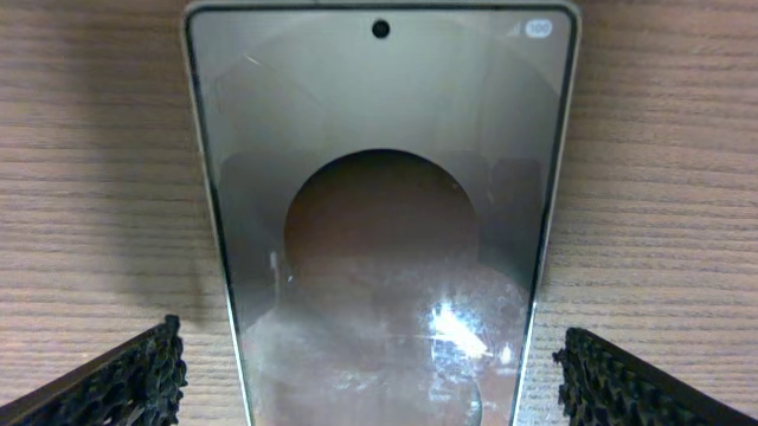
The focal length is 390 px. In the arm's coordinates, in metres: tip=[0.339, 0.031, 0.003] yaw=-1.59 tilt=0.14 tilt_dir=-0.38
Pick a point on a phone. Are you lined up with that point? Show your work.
Phone: at (380, 108)
Spot straight below the gripper: (377, 337)
Error right in the image ≈ 0.001 m
Error up in the image ≈ 0.058 m
Image right, in the arm's axes = (cos(yaw), sin(yaw)) = (cos(-1.59), sin(-1.59)) = (-0.019, -1.000)
Image up, in the arm's axes = (-sin(yaw), cos(yaw)) = (1.000, -0.019)
Move = error right × image right + error up × image up = 0.001 × (-0.019, -1.000) + 0.058 × (1.000, -0.019) = (0.058, -0.002) m
Goal = tip + move = (0.339, 0.031) + (0.058, -0.002) = (0.397, 0.029) m
Distance to move = √(0.058² + (-0.002)²) = 0.058 m
Lined up (within 0.02 m)? 0.058 ≥ 0.02, so no
